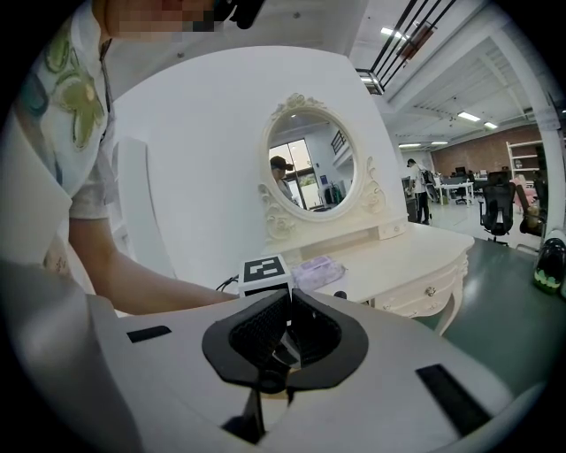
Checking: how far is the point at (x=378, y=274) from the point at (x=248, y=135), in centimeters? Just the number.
86.0
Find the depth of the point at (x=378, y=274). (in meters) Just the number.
0.350
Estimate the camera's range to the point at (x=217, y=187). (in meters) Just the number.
0.697
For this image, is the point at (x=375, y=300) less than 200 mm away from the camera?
no
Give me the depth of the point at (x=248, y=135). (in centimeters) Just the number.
63.8
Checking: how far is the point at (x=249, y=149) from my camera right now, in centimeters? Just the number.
65.0
